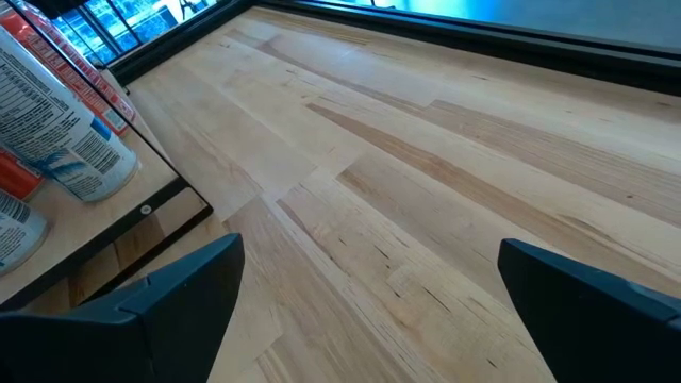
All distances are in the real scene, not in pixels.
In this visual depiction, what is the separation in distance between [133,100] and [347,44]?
0.358 meters

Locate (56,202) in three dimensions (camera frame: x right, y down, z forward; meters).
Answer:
(-0.252, 0.008, 0.300)

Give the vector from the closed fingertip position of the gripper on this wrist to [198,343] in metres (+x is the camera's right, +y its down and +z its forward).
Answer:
(-0.045, 0.016, -0.029)

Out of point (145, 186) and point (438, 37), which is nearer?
point (145, 186)

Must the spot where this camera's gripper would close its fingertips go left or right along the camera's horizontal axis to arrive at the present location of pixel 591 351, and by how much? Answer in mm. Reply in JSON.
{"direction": "right", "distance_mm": 43}

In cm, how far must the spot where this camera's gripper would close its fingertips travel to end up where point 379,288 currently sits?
10.2

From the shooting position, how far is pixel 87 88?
305mm

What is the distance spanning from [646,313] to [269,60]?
1.580ft

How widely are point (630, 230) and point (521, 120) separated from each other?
10.5 centimetres

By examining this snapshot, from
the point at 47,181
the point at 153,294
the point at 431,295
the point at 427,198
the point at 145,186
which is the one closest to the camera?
the point at 153,294

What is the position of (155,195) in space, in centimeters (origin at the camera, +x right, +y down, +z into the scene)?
(-14.7, 0.2, 26.8)

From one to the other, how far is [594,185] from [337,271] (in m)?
0.162

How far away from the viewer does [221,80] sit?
48.0cm

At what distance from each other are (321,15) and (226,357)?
0.471 m

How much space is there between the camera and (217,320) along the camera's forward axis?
0.088 meters

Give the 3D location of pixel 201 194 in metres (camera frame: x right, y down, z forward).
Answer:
(-0.134, 0.001, 0.323)

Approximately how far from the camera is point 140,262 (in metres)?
0.286

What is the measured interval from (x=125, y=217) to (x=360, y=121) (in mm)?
206

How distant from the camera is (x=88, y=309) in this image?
6.1cm

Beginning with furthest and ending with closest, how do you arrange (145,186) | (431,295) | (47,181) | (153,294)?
(47,181) → (145,186) → (431,295) → (153,294)

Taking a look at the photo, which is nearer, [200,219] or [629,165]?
[629,165]

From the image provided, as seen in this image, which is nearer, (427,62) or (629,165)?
(629,165)

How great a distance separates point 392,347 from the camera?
0.180 meters

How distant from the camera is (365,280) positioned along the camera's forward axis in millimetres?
210

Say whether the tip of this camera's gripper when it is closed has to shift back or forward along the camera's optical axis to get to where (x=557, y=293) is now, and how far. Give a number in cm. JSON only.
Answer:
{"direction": "back", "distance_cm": 2.5}

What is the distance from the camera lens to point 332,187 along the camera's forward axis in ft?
0.893

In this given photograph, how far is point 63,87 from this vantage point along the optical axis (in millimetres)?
244
